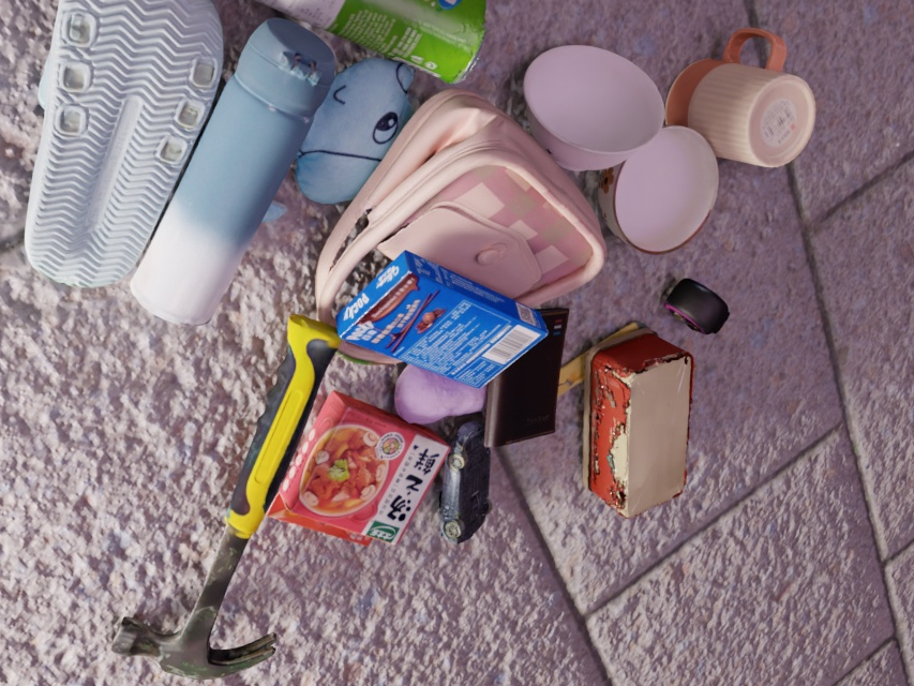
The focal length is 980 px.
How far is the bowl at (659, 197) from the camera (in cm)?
87.7
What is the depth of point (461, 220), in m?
0.740
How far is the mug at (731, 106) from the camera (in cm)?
86.5
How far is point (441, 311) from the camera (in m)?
0.765
